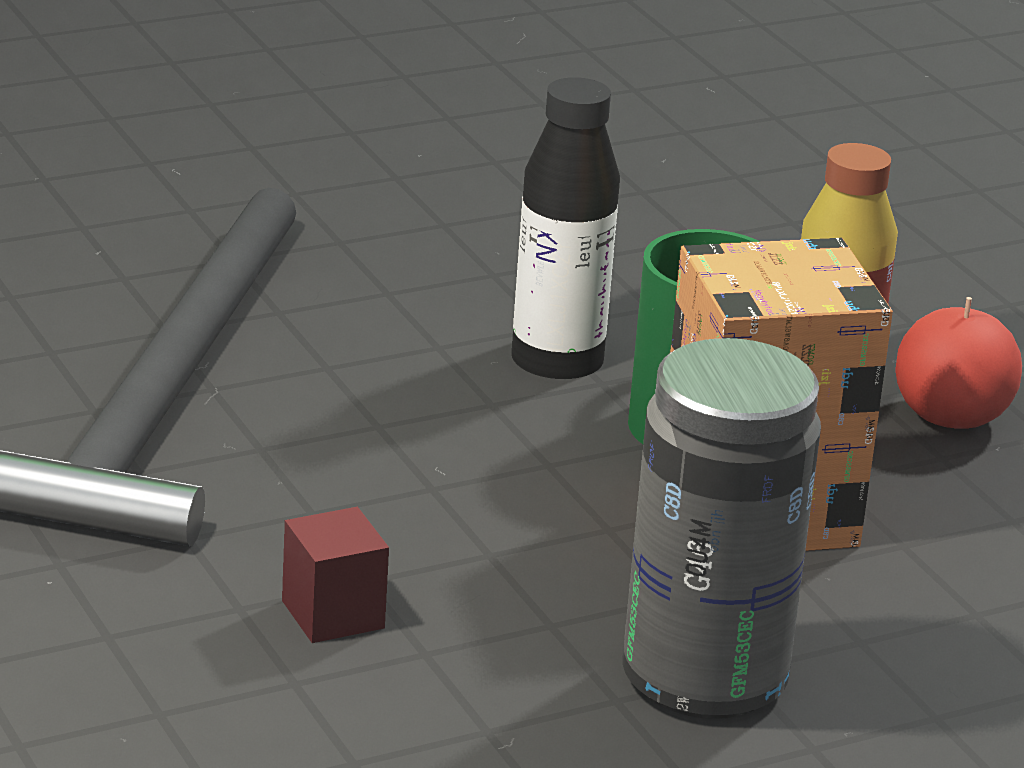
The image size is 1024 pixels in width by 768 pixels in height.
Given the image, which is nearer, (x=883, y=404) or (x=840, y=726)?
(x=840, y=726)

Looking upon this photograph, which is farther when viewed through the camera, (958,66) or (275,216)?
(958,66)

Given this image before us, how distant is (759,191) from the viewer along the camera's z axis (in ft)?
5.89

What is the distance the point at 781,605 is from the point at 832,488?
0.14 m

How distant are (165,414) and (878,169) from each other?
1.162 ft

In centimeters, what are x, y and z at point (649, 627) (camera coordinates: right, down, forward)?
(5.6, 10.0, 134.6)

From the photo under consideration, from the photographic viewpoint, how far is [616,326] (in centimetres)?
165.0

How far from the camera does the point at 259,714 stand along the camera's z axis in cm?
134.1

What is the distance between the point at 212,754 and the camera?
4.316 feet

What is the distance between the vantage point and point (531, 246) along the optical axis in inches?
61.93

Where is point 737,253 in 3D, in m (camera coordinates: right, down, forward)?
(0.100, -0.058, 1.459)

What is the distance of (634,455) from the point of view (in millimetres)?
1541

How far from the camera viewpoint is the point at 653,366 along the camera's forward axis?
1.53 m

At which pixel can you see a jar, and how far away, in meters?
(721, 527), 1.306 meters

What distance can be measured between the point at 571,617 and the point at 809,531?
12.5 centimetres

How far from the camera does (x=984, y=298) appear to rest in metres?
1.70

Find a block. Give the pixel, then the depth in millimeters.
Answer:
(335, 574), 1376 millimeters

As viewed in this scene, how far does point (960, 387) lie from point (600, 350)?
17.8 centimetres

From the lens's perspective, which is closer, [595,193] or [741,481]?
[741,481]
